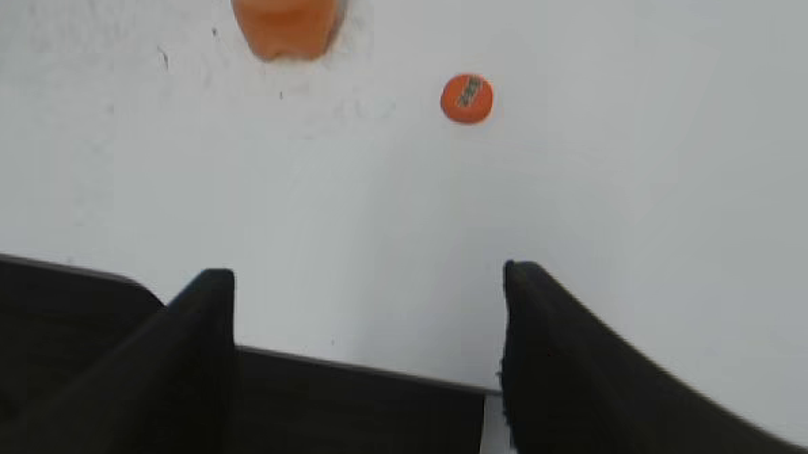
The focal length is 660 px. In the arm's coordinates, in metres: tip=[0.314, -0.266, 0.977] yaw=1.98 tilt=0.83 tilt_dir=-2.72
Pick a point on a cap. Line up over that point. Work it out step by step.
Cap: at (465, 98)
Going straight down, the gripper lands at: (370, 407)
Offset right in the picture ≈ 0.055 m
Offset up in the picture ≈ 0.160 m
Picture right, in the arm's axes = (cos(yaw), sin(yaw)) = (cos(1.98), sin(1.98)) = (-0.398, 0.917)
Picture up, in the arm's axes = (-sin(yaw), cos(yaw)) = (-0.917, -0.398)
Move = offset right · picture right + offset up · picture up = 0.055 · (-0.398, 0.917) + 0.160 · (-0.917, -0.398) = (-0.169, -0.013) m
New position = tip + move = (0.314, -0.266) + (-0.169, -0.013) = (0.145, -0.279) m
Distance to move = √((-0.169)² + (-0.013)²) = 0.169 m
Lined up already (within 0.02 m)? 0.169 ≥ 0.02, so no
